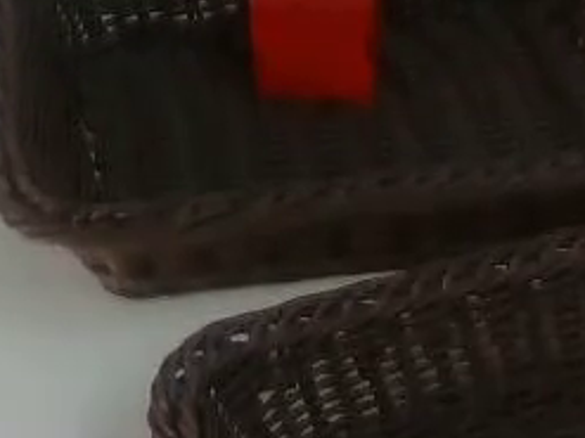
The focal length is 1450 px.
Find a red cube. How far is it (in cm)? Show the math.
Location: (313, 13)
Opposite edges: (253, 15), (378, 23)
Apparent size = sqrt((378 - 253)**2 + (23 - 15)**2) = 125 px
True size ~ 5.0 cm
Distance = focal length * true size / apparent size = 1450 * 5.0 / 125 = 58.0 cm
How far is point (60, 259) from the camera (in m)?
0.58
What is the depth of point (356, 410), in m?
0.49
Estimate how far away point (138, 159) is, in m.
0.59
